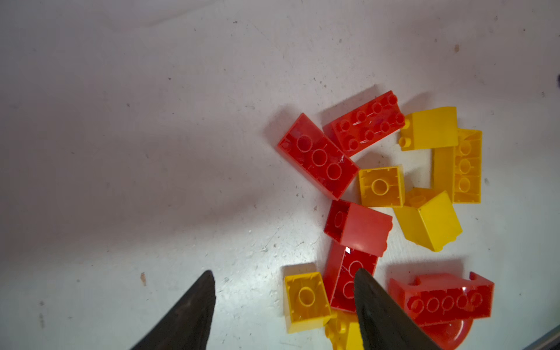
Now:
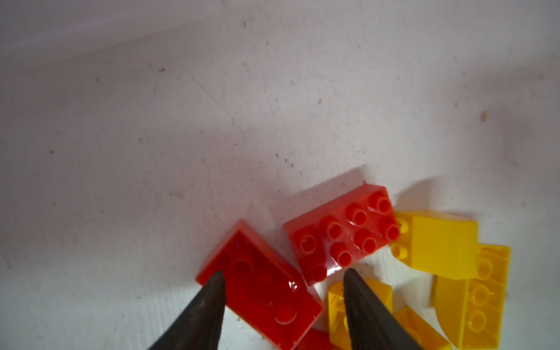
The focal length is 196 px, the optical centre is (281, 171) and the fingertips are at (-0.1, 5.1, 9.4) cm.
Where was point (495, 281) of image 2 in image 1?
[474, 158]
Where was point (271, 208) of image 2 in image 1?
[314, 116]
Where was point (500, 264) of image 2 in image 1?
[476, 143]
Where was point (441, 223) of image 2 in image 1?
[432, 111]
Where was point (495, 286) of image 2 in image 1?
[474, 161]
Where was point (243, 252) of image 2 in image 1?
[304, 130]
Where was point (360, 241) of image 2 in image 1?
[379, 124]
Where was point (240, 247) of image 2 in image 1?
[302, 126]
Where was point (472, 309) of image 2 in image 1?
[460, 176]
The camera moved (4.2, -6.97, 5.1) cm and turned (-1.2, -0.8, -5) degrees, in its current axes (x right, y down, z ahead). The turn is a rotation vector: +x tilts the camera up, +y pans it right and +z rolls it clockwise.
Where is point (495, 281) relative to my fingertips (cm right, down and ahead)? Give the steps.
Same point in image 1: (474, 158)
Lens distortion: small
With the camera's turn undone = (474, 158) rotated by (1.2, 0.8, 5) degrees = (480, 171)
Parallax in y = 171 − 281 = -110 px
Pixels from centre = 171 − 171 = 0 px
Depth = (focal length × move down − pixels from centre × move ahead) ÷ parallax = (196 × (-6.97) − 0 × 5.1) ÷ (-110) = (-1366.12 − 0) ÷ (-110) = -1366.12 ÷ (-110) = 12.4 cm
Right of the camera ≈ 13.5 cm
Down from the camera ≈ 6.5 cm
From the fingertips = (right, down, depth) − fingertips = (13.5, 6.5, 12.4) − (-0.1, 5.1, 9.4) = (13.6, 1.4, 3.0) cm
Between the fingers? no
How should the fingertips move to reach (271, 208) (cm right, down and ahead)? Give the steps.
Same point in image 1: (314, 116)
Lens distortion: small
With the camera's turn undone = (314, 116) rotated by (1.2, 0.8, 5) degrees = (322, 115)
Parallax in y = 115 − 208 = -93 px
Pixels from centre = 115 − 171 = -56 px
Depth = (focal length × move down − pixels from centre × move ahead) ÷ parallax = (196 × (-6.97) − (-56) × 5.1) ÷ (-93) = (-1366.12 − (-285.6)) ÷ (-93) = -1080.52 ÷ (-93) = 11.6 cm
Right of the camera ≈ -0.6 cm
Down from the camera ≈ 2.0 cm
From the fingertips = (right, down, depth) − fingertips = (-0.6, 2.0, 11.6) − (-0.1, 5.1, 9.4) = (-0.5, -3.1, 2.2) cm
Between the fingers? no
